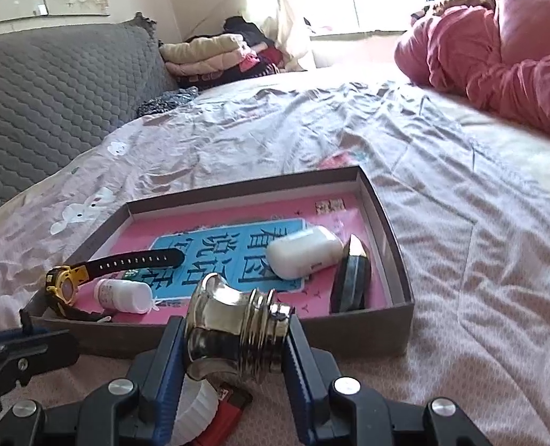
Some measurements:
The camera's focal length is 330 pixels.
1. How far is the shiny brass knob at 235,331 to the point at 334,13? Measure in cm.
364.1 centimeters
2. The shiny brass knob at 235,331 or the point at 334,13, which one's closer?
The shiny brass knob at 235,331
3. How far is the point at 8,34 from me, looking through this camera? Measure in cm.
71.7 centimeters
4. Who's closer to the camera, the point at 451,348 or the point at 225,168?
The point at 451,348
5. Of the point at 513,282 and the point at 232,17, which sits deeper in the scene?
The point at 232,17
